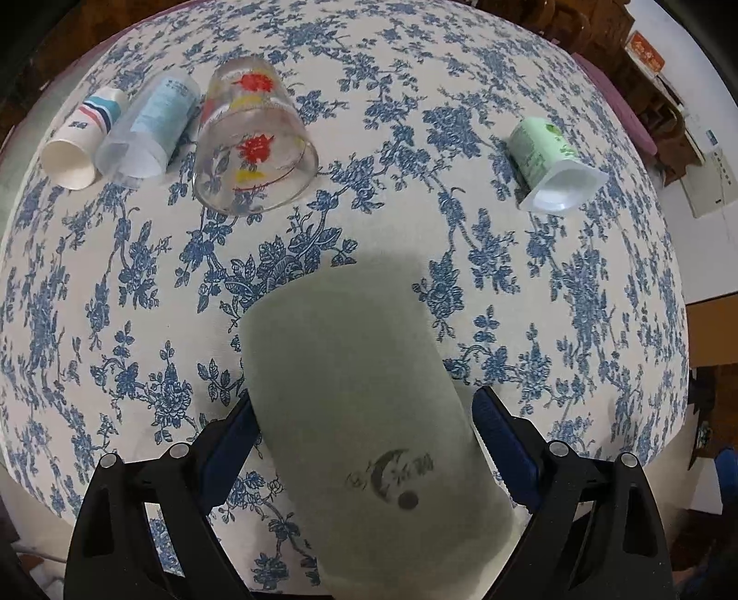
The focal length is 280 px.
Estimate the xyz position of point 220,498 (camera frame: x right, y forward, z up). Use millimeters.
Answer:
(-47, 67, -59)

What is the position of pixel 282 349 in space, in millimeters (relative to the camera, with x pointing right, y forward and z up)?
(-35, 111, -14)

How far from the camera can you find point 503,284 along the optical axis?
169 millimetres

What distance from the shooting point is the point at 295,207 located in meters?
0.157

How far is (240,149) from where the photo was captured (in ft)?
0.501

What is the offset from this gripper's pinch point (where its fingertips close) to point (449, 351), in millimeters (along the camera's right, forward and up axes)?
(47, 27, 13)

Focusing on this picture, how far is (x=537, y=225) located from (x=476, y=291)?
0.278ft

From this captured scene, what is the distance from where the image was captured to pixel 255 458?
133 mm

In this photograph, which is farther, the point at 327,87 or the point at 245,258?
the point at 327,87

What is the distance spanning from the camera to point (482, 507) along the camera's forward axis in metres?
0.090

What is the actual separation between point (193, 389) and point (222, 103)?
0.154 m

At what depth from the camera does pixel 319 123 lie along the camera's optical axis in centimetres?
16.9

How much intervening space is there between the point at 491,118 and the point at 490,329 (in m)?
0.194

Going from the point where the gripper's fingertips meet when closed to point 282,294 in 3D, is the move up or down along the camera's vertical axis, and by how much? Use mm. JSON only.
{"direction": "up", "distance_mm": 43}

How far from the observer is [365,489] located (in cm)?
9.0

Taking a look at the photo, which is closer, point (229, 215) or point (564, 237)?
point (229, 215)

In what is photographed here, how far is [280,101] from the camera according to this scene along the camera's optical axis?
108mm

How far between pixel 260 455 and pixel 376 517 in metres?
0.078

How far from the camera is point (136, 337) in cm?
13.1

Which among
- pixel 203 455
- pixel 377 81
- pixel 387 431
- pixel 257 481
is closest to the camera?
pixel 203 455

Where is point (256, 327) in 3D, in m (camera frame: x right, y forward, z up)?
(-0.049, 0.116, -0.006)

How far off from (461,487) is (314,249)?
0.139m

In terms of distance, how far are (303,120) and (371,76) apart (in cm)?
8.5

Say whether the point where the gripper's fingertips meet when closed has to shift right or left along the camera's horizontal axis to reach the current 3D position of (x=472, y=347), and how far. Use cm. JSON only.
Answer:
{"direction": "right", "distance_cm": 6.2}

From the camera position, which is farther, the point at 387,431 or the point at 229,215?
the point at 229,215

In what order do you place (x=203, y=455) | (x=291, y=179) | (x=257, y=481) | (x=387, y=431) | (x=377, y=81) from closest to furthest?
(x=203, y=455) → (x=387, y=431) → (x=257, y=481) → (x=291, y=179) → (x=377, y=81)

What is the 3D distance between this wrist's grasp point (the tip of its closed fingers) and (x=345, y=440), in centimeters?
3.6
